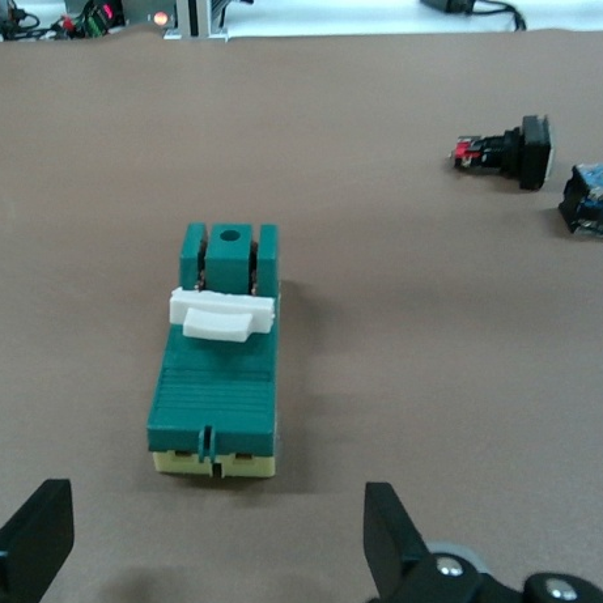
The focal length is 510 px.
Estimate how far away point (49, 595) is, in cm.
15.6
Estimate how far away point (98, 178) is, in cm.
36.6
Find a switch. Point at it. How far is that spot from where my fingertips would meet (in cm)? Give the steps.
Where the fingertips would meet: pixel (218, 511), depth: about 16.4 cm
Switch: pixel (216, 360), depth: about 18.8 cm
Ahead = object depth - fingertip depth = 18.8 - 16.4 = 2.4 cm
Right of the fingertips: about -0.2 cm
Down from the fingertips: about -4.7 cm
Distance = sqrt(ahead^2 + right^2 + down^2) = sqrt(2.4^2 + (-0.2)^2 + (-4.7)^2) = 5.3 cm
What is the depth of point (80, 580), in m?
0.160
